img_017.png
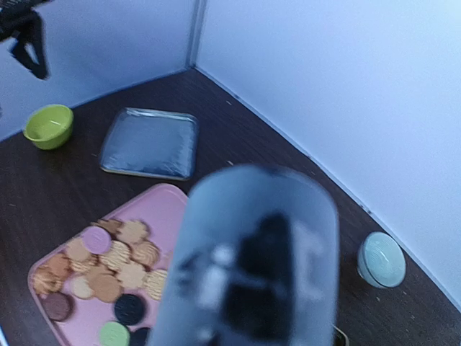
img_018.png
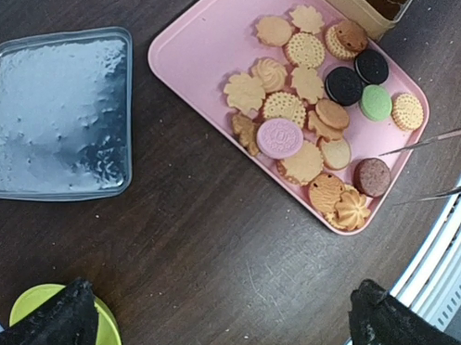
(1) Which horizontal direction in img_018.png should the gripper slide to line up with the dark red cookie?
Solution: Right
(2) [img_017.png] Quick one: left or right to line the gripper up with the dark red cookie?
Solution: Left
